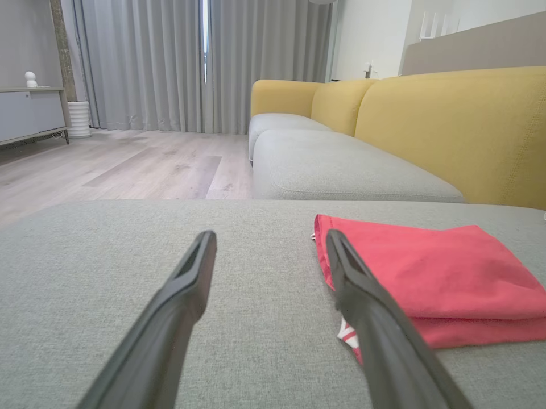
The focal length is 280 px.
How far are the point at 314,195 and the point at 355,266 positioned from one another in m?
0.605

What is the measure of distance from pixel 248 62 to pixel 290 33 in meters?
0.598

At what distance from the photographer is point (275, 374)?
0.612ft

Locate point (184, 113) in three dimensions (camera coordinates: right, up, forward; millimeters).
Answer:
(-1126, 1156, 3553)

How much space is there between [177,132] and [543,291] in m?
3.813

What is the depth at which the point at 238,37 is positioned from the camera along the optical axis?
3.292 meters

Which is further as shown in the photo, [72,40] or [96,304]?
[72,40]

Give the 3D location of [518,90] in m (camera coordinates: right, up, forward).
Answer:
(0.608, 0.285, 0.677)

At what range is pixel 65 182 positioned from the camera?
1.597 m

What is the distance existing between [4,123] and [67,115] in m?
0.758

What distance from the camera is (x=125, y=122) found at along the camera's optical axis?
138.99 inches

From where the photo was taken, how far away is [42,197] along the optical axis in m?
1.372

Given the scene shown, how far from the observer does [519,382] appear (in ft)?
0.627

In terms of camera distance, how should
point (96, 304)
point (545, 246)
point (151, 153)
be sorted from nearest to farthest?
1. point (96, 304)
2. point (545, 246)
3. point (151, 153)

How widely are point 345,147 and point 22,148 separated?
2711mm

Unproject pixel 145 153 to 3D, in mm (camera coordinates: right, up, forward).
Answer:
(-1107, 447, 2400)

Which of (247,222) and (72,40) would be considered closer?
(247,222)

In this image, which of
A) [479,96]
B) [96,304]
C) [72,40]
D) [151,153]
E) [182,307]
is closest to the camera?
[182,307]

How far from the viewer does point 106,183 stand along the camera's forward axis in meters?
1.622

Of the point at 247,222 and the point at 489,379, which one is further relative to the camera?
the point at 247,222

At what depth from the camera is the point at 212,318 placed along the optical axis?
0.224m

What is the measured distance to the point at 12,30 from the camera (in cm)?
221.9

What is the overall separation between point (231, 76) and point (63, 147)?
2008 millimetres
